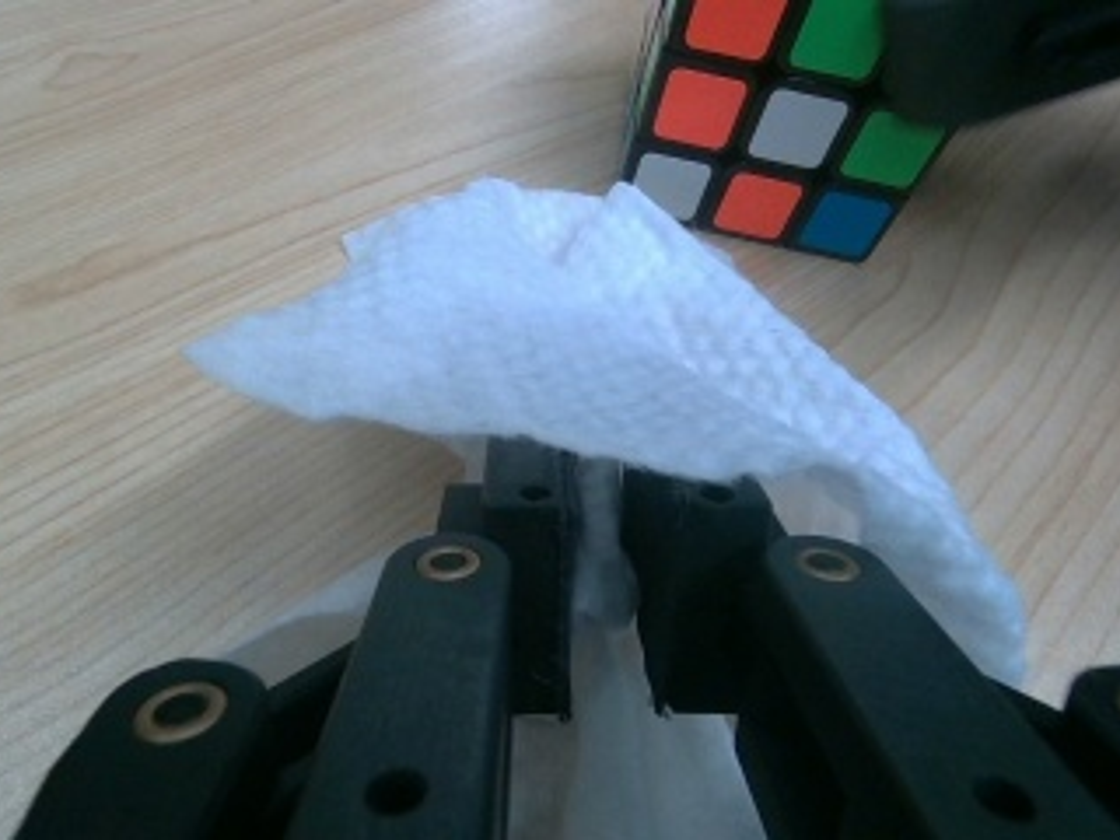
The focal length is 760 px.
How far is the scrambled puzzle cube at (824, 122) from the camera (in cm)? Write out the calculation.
Actual size ≈ 5.6 cm
Edges: (639, 85), (938, 145)
Size in the image = √((938 - 639)² + (145 - 85)²) = 305 px
Depth = focal length · actual size / size in the image = 760 · 5.6 / 305 = 14.0 cm
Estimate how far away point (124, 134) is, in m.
0.158
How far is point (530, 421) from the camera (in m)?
0.082
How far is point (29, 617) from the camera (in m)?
0.103
